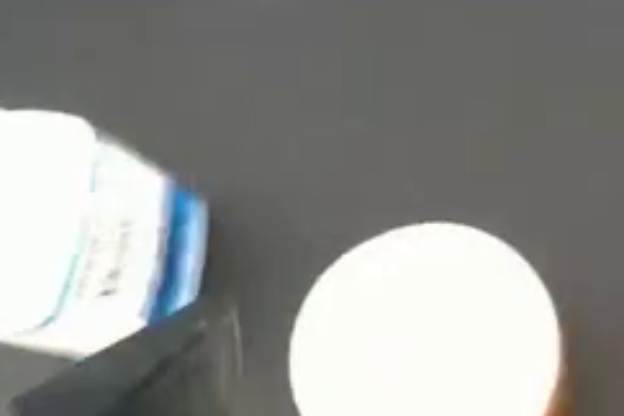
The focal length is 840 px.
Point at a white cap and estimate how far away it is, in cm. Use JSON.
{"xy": [427, 332], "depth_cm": 14.8}
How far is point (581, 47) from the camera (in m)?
0.23
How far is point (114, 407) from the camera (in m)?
0.07
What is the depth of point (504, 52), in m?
0.23
